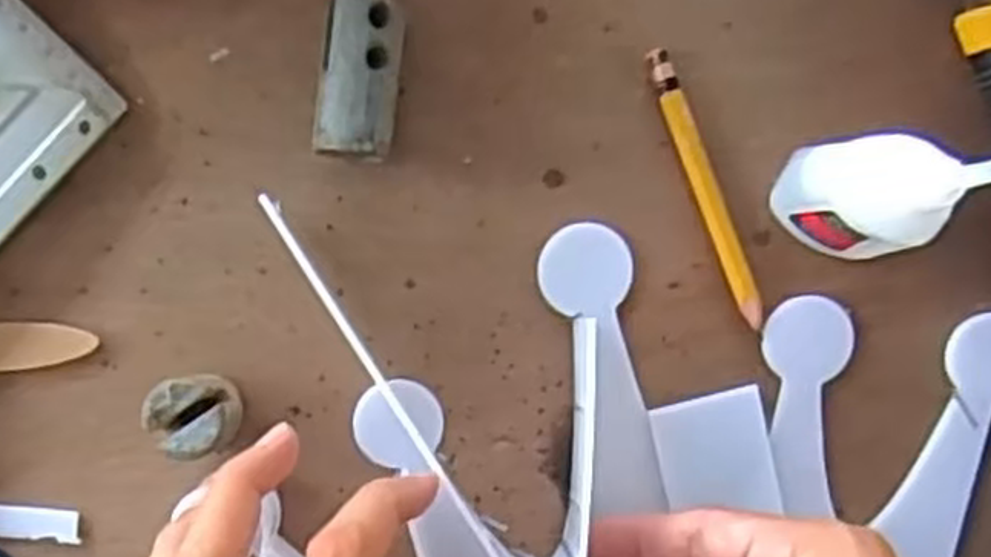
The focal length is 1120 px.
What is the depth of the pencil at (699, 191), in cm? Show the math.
Edge pixels: (652, 50), (761, 332)
True size across the line of sight ≈ 10.1 cm
Size in pixels = √((761 − 652)² + (332 − 50)²) = 302 px
Distance from the camera = focal length × true size / size in pixels = 1120 × 10.1 / 302 = 37.5 cm
